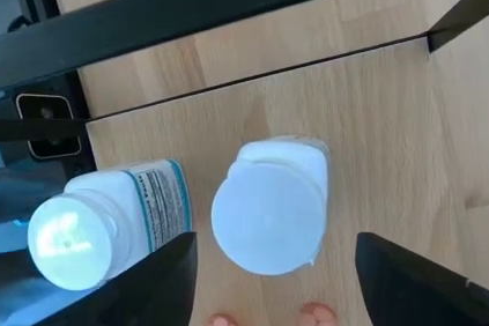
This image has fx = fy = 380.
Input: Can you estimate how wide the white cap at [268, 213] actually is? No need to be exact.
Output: 4 cm
